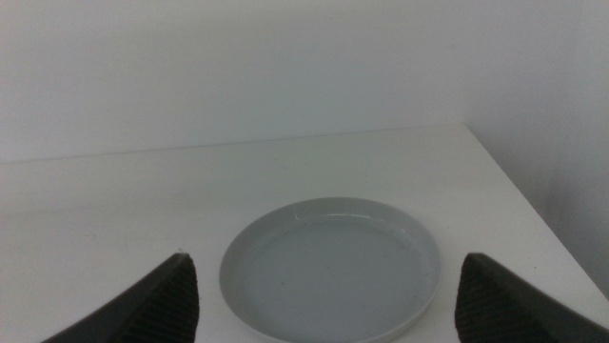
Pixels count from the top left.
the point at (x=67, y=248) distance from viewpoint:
439 millimetres.
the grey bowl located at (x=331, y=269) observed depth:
376 millimetres.
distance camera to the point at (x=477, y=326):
106 millimetres.
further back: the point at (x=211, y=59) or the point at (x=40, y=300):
The point at (x=211, y=59).
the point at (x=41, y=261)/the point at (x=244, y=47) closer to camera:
The point at (x=41, y=261).
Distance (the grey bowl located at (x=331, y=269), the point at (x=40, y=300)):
254 millimetres.
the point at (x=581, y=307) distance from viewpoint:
319 millimetres.
